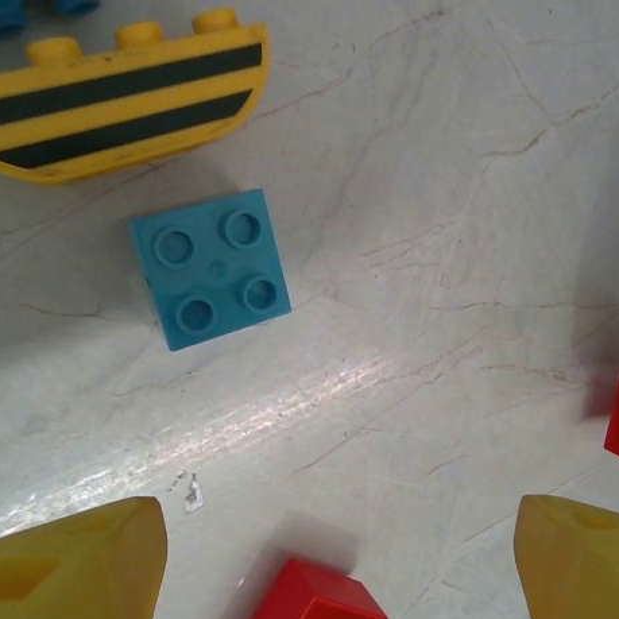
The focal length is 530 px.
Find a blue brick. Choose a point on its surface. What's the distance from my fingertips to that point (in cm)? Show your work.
Where the fingertips would meet: at (339, 525), depth: about 9.3 cm
Blue brick: at (212, 267), depth: about 12.3 cm
Forward = object depth - fingertip depth = 12.3 - 9.3 = 3.0 cm
Right of the fingertips: about -2.9 cm
Down from the fingertips: about -4.9 cm
Distance = sqrt(forward^2 + right^2 + down^2) = sqrt(3.0^2 + (-2.9)^2 + (-4.9)^2) = 6.4 cm
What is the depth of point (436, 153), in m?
0.165
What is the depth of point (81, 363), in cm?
13.4
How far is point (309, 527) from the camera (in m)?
0.174
